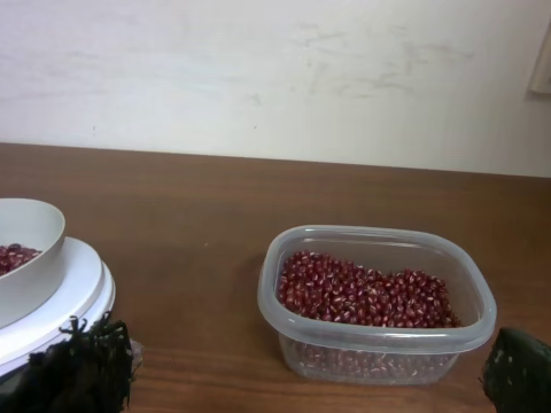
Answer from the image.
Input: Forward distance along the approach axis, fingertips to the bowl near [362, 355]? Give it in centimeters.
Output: 10.9 centimeters.
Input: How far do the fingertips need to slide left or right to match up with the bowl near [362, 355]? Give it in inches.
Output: Right by 1.2 inches.
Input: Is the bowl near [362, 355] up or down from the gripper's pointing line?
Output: Down.
